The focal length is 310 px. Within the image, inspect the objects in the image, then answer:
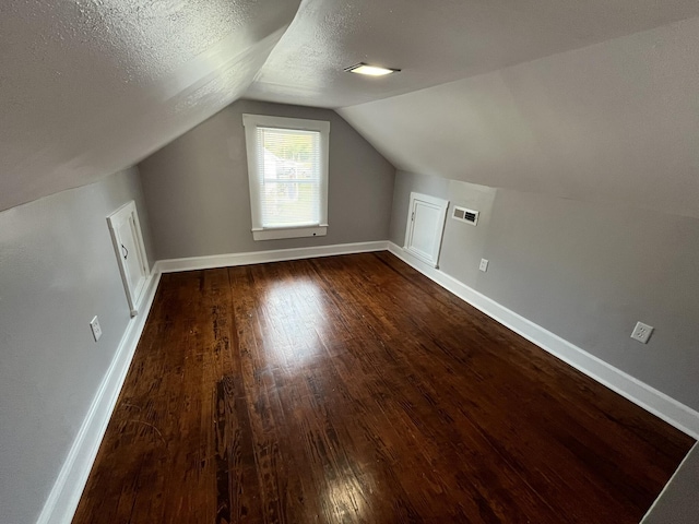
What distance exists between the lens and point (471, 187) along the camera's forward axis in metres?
3.05

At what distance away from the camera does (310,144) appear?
3656 mm

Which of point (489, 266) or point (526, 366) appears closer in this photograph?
point (526, 366)

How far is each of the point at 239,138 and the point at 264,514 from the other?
3220 millimetres

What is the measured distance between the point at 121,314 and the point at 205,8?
2182mm

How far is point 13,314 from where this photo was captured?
107 cm

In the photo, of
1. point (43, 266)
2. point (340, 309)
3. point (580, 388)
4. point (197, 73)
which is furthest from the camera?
point (340, 309)

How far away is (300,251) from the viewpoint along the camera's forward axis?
13.3 ft

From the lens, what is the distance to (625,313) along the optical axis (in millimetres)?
2021

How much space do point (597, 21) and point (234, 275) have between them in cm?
340

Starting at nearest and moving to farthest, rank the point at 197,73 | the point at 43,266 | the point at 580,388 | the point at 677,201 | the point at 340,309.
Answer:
the point at 197,73, the point at 43,266, the point at 677,201, the point at 580,388, the point at 340,309

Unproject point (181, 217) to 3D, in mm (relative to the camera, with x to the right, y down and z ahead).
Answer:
(-1814, -479, 3377)

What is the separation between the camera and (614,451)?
5.47 ft

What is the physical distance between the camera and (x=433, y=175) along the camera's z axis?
138 inches

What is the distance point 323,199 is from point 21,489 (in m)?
3.35

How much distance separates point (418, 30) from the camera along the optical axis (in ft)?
3.86

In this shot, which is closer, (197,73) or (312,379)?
(197,73)

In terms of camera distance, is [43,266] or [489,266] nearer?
[43,266]

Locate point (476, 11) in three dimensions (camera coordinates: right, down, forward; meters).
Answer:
(0.41, -0.81, 1.01)

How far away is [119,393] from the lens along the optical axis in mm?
1866

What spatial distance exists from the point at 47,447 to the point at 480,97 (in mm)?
2609

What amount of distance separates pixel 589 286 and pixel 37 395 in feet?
10.0

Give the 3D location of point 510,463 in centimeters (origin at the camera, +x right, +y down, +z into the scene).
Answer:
(81, 102, 157)
